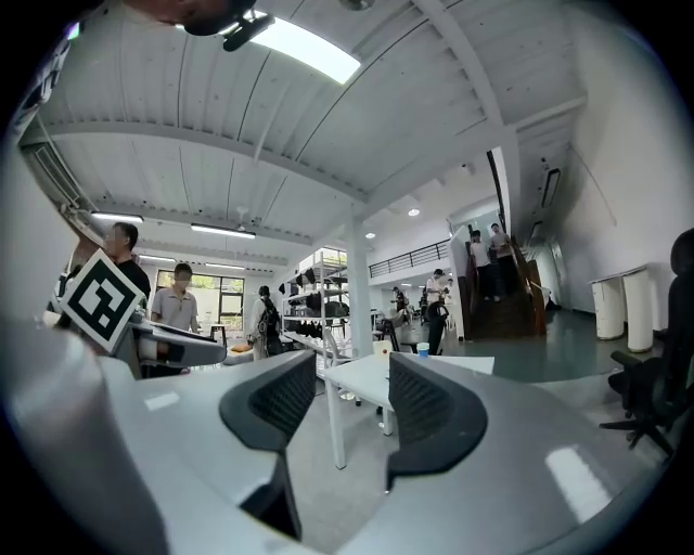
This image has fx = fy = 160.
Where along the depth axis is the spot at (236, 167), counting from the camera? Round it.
1.6 m.
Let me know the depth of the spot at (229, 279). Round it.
4.4 m.
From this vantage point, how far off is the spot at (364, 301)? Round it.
2.4 m.
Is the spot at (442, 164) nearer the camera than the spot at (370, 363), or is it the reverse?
The spot at (370, 363).
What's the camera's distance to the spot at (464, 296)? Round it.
2.8 m.
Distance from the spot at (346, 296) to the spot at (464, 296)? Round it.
2.3 m.
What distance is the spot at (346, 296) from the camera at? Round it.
2.7 m.
